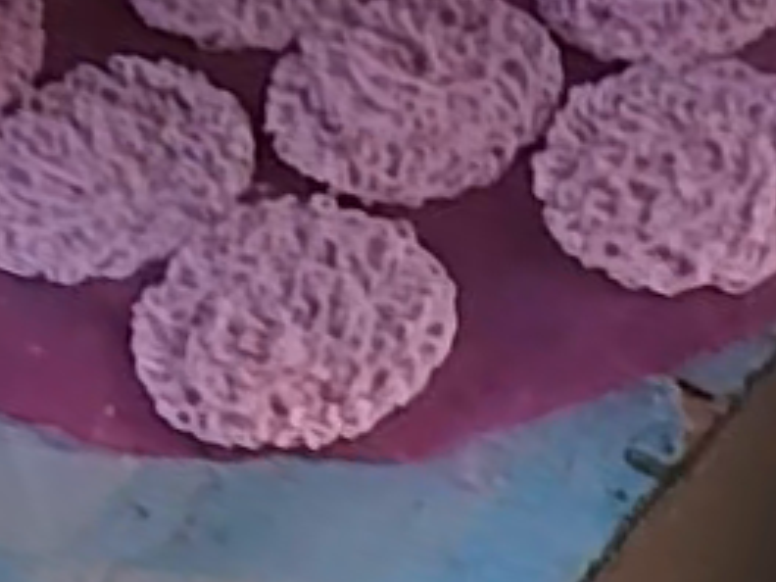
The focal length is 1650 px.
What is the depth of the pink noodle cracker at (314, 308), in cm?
42.6
